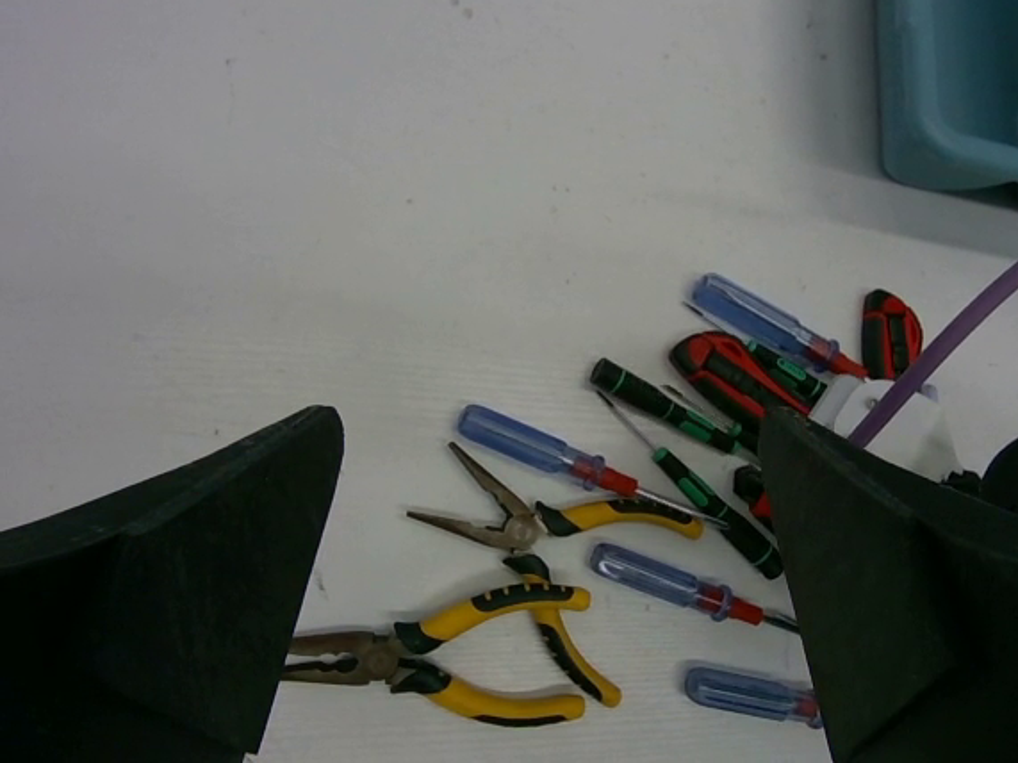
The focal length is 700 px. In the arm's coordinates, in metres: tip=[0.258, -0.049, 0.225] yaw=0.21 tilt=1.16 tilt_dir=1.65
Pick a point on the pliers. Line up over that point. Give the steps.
Pliers: pixel (382, 656)
Where the gripper would land: (437, 482)
Offset right in the picture ≈ -0.024 m
Offset up in the picture ≈ -0.082 m
Picture right, in the arm's axes = (cos(yaw), sin(yaw)) = (cos(0.21), sin(0.21)) = (0.978, 0.208)
Picture up, in the arm's axes = (-sin(yaw), cos(yaw)) = (-0.208, 0.978)
Move = offset right · picture right + offset up · picture up = -0.024 · (0.978, 0.208) + (-0.082) · (-0.208, 0.978) = (-0.006, -0.085) m
Goal = tip + move = (0.258, -0.049) + (-0.006, -0.085) = (0.252, -0.134) m
Distance to move = √((-0.006)² + (-0.085)²) = 0.085 m
Lined up before the move (within 0.02 m)? 0.085 ≥ 0.02, so no
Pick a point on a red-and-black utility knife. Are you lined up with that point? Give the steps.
Red-and-black utility knife: pixel (888, 334)
Where the gripper would land: (437, 482)
Offset right in the picture ≈ 0.280 m
Offset up in the picture ≈ 0.096 m
Picture right, in the arm's axes = (cos(yaw), sin(yaw)) = (cos(0.21), sin(0.21)) = (0.978, 0.208)
Picture up, in the arm's axes = (-sin(yaw), cos(yaw)) = (-0.208, 0.978)
Move = offset right · picture right + offset up · picture up = 0.280 · (0.978, 0.208) + 0.096 · (-0.208, 0.978) = (0.254, 0.152) m
Goal = tip + move = (0.258, -0.049) + (0.254, 0.152) = (0.512, 0.103) m
Distance to move = √(0.254² + 0.152²) = 0.296 m
Lined up (within 0.02 m)? 0.296 ≥ 0.02, so no
